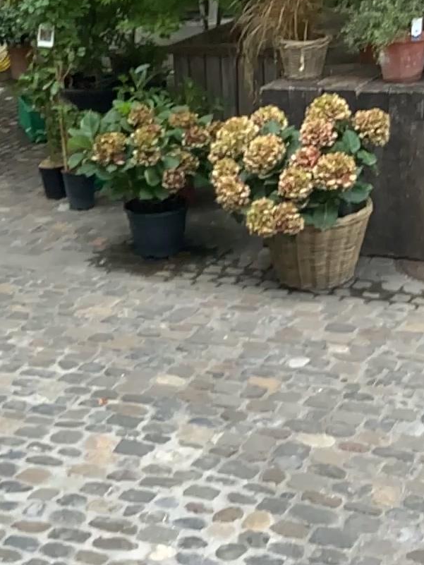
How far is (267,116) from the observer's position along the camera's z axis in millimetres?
4771

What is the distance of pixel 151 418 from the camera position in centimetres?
360

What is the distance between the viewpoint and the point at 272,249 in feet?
15.8

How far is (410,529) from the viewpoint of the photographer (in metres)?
2.90

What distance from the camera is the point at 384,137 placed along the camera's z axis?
4.94m

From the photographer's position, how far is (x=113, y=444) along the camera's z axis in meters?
3.42

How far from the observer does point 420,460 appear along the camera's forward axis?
128 inches

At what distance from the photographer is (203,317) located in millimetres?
4531
